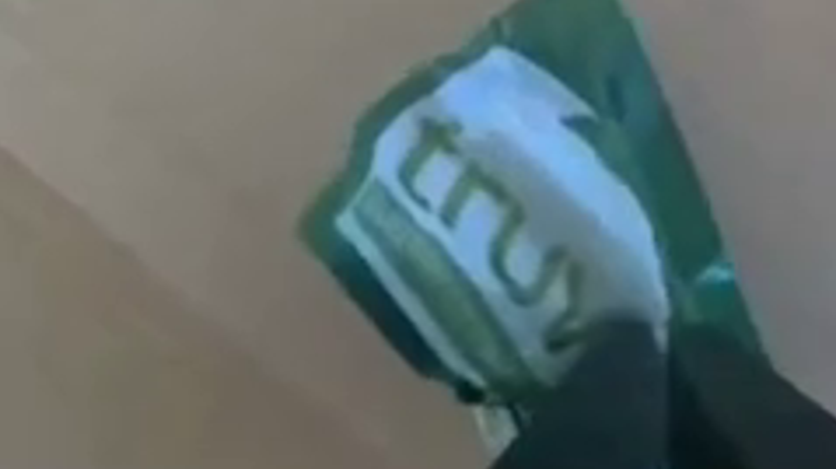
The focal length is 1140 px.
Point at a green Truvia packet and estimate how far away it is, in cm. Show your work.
Pixel: (512, 222)
Opposite edges: (352, 289), (685, 150)
Size in pixels = sqrt((685 - 352)^2 + (289 - 150)^2) = 361 px
Real size: about 3.1 cm
Depth = focal length * real size / size in pixels = 1140 * 3.1 / 361 = 9.8 cm
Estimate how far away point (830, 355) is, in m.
0.106
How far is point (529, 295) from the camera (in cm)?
9.7
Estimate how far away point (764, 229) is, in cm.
10.5
